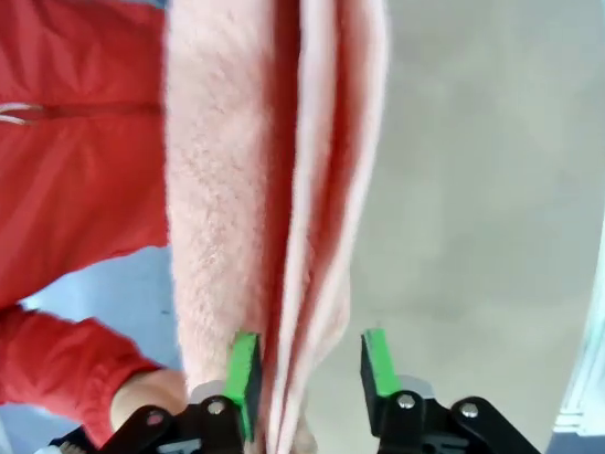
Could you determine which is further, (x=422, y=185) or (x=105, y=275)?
(x=105, y=275)

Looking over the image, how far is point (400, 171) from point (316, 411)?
40.2 cm

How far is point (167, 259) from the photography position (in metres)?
1.675

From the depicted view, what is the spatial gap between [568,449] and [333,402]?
1.689 meters

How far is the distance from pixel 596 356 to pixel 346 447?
51.6 cm

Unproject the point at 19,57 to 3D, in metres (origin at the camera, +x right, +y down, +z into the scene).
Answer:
(-0.264, -0.160, 0.283)

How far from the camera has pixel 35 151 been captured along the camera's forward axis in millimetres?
327

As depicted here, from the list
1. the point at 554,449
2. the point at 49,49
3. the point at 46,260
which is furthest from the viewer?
the point at 554,449

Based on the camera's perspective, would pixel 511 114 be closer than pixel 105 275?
Yes

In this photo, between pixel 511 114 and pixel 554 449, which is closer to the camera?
pixel 511 114

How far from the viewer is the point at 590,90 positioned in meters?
0.427

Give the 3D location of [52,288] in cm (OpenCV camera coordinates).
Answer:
(-140.1, 32.9, 192.3)

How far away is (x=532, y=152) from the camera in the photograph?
0.466m

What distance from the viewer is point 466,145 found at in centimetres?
49.0

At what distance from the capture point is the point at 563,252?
47.4 centimetres

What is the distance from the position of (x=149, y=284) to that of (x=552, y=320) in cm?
163.3

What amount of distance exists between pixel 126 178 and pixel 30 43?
21.3 cm

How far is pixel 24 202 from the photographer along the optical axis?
0.329m

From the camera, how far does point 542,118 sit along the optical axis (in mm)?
455

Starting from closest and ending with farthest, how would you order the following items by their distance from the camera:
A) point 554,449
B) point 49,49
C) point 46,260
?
point 49,49
point 46,260
point 554,449

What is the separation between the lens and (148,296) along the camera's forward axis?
5.710 feet

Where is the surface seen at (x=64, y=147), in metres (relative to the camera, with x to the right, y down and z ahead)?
(-0.247, -0.084, 0.360)

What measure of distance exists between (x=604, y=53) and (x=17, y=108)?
708 millimetres
